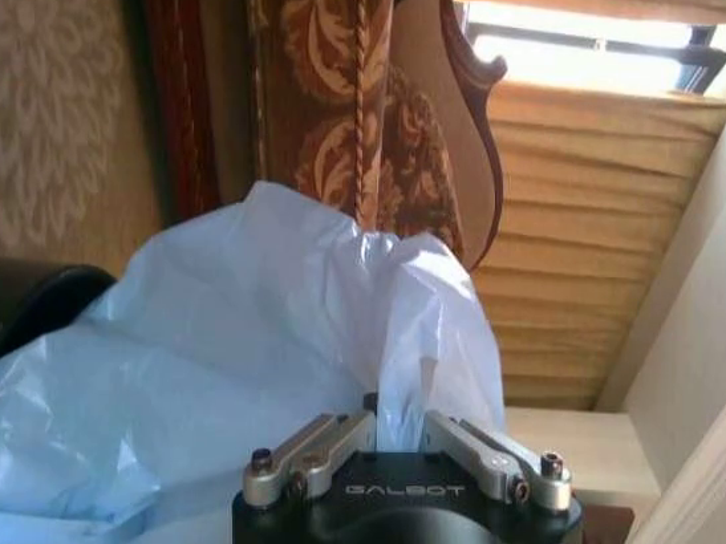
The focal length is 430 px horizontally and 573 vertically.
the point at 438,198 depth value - 1.6 m
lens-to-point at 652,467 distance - 2.6 m
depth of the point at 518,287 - 2.8 m
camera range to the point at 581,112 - 2.3 m
